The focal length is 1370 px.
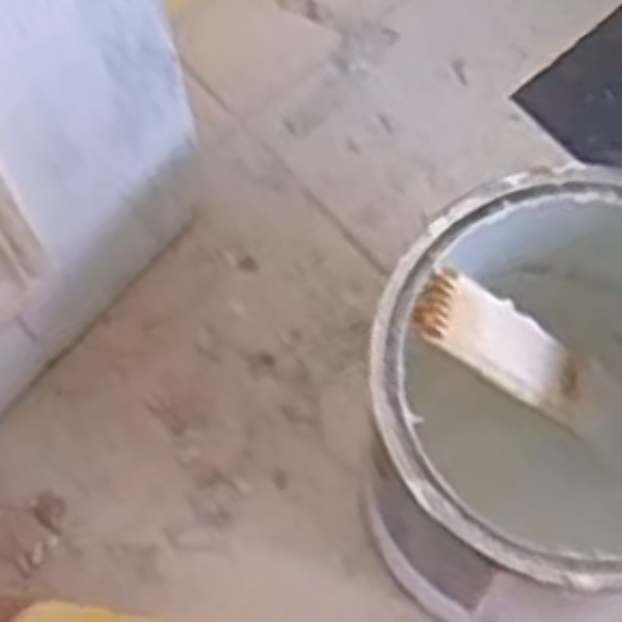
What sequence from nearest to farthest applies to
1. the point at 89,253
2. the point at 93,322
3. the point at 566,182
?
the point at 566,182 → the point at 89,253 → the point at 93,322

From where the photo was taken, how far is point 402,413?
1.747 ft

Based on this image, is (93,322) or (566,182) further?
(93,322)

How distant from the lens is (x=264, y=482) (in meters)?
0.735

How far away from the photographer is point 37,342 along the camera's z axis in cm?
71.9

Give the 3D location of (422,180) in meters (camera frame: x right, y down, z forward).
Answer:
(0.064, -0.076, 0.790)

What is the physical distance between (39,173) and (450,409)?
9.72 inches

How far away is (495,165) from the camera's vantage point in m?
0.785

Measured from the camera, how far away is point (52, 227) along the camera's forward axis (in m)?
0.632

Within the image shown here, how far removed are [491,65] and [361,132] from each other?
0.300 feet

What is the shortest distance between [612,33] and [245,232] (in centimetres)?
25.3

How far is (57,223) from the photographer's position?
633 millimetres

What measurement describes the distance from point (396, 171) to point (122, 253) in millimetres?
170

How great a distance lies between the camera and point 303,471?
0.734 m

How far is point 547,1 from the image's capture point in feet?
2.735

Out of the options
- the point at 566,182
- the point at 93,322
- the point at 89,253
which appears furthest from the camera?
the point at 93,322

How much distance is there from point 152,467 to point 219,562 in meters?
0.062

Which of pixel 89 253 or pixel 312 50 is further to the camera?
pixel 312 50

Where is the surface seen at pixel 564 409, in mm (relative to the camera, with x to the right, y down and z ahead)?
(116, 44, 630)

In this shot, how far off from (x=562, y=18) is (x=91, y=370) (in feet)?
1.163

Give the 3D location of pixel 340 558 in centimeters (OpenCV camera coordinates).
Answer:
(1.5, 12.8, 72.1)

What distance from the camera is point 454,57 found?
82.2cm

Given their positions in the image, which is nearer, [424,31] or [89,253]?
[89,253]
